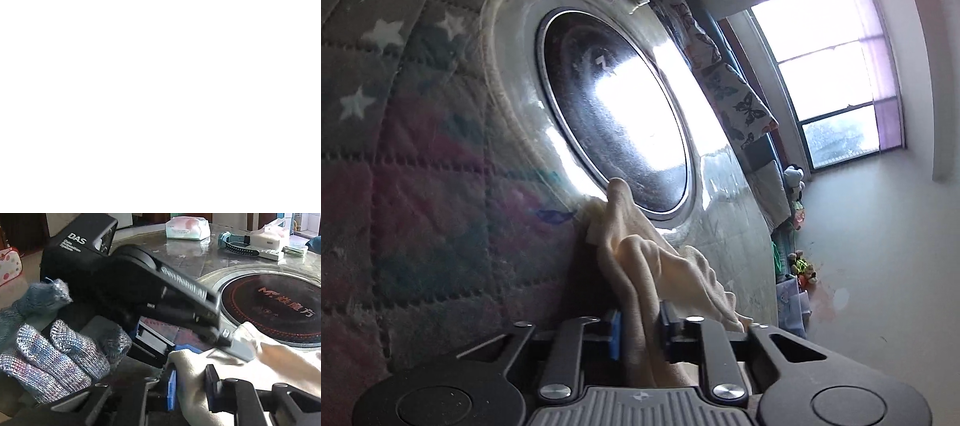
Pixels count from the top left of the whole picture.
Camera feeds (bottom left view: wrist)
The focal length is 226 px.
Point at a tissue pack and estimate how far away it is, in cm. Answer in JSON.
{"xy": [187, 227], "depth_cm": 65.0}
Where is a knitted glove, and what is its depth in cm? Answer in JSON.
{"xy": [60, 360], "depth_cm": 13.5}
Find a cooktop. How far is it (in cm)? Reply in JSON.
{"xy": [284, 308], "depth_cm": 34.2}
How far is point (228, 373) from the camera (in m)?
0.18
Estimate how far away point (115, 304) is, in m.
0.17
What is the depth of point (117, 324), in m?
0.17
